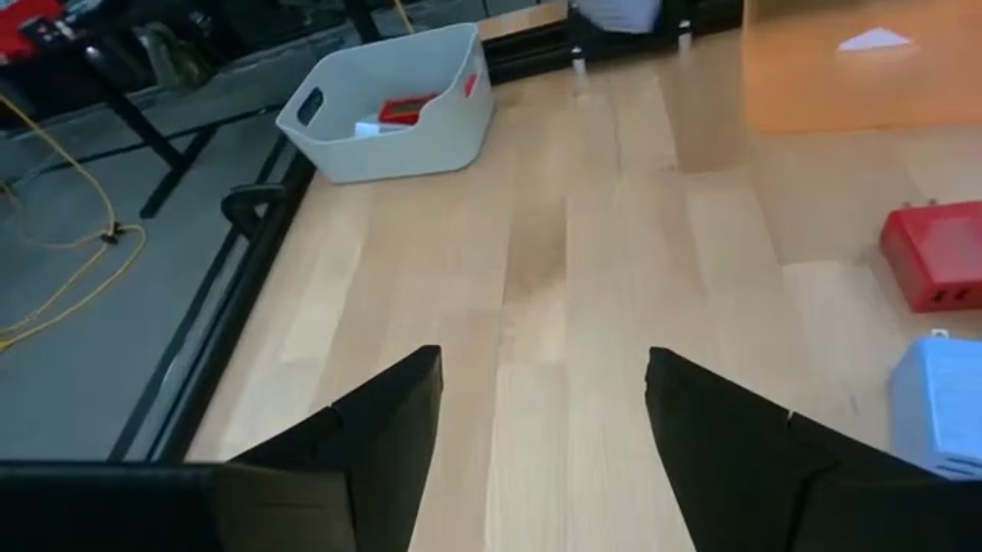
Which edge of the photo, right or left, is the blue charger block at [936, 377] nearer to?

right

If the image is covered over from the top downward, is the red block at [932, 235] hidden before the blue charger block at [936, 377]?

yes

